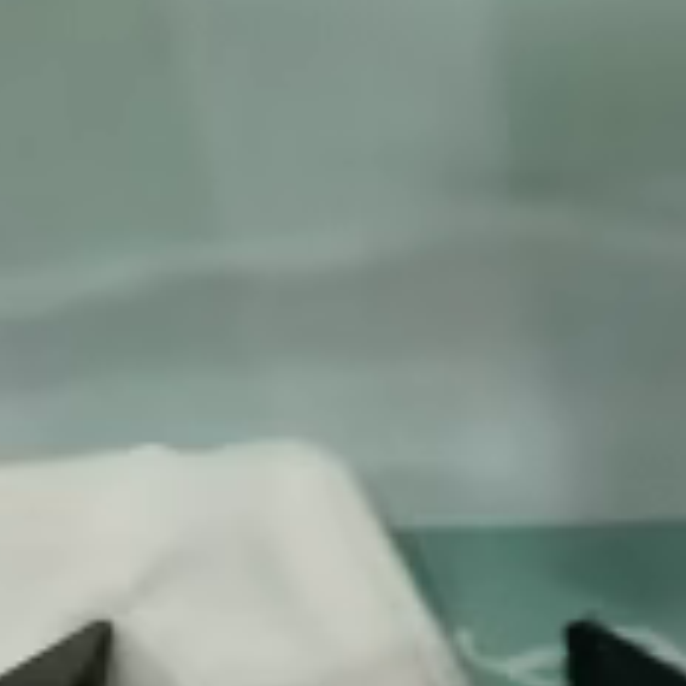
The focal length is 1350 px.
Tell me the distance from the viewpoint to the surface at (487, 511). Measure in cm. 16.9 cm
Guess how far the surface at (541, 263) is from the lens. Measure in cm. 15.8 cm
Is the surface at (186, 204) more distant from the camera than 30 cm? no
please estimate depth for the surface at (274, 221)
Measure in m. 0.171 m
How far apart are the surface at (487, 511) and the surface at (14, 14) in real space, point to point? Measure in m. 0.090 m
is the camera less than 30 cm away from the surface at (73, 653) yes
